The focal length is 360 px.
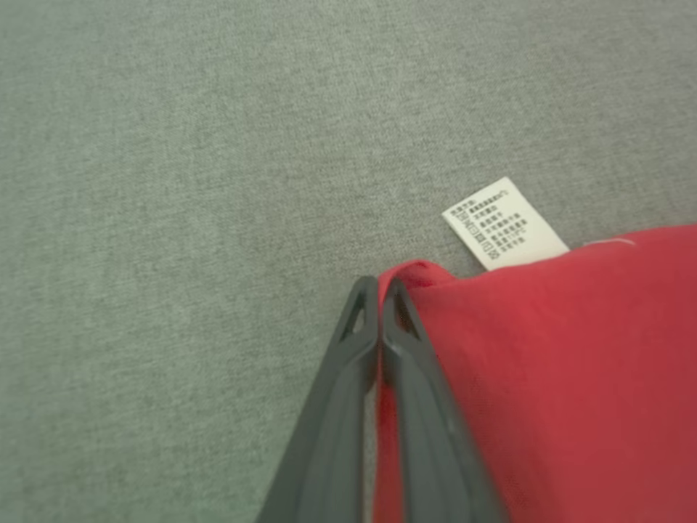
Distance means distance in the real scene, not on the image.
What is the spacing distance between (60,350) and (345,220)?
0.307 ft

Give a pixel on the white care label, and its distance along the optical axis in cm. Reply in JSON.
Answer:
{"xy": [503, 224], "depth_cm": 11.1}

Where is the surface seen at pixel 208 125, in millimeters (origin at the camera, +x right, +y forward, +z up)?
(-49, 127, 48)

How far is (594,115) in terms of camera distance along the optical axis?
125 millimetres

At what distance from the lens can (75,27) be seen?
14.8 centimetres

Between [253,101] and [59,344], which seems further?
[253,101]

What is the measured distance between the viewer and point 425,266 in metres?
0.10

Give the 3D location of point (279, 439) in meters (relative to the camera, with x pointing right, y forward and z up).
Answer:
(-0.019, 0.095, -0.049)

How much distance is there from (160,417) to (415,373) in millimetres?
75

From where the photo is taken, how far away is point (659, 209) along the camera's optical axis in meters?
0.11

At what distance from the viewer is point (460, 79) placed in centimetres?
13.1

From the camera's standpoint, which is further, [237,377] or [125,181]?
[125,181]

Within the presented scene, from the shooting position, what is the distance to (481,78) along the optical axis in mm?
131

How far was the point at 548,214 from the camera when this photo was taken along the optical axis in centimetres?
11.3

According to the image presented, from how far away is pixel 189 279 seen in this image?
109 millimetres

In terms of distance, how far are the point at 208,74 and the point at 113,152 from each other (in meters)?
0.04

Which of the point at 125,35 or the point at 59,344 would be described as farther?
the point at 125,35

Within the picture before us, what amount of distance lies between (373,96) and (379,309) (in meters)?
0.08
